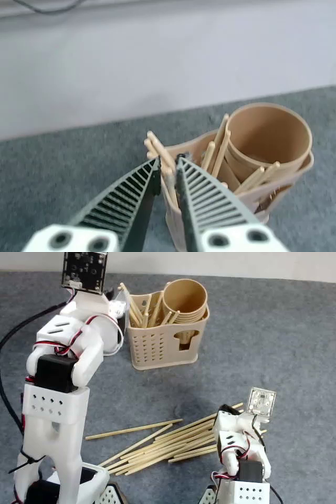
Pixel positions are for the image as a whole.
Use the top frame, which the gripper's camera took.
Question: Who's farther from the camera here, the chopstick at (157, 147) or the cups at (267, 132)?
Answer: the cups

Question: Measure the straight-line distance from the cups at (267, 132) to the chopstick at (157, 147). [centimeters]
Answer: 12.4 cm

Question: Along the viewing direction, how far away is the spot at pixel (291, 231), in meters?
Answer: 0.329 m

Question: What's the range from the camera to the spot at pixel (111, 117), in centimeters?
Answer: 49.2 cm

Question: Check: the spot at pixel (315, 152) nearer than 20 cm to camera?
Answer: no

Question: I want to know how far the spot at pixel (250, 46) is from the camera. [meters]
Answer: 0.427 m

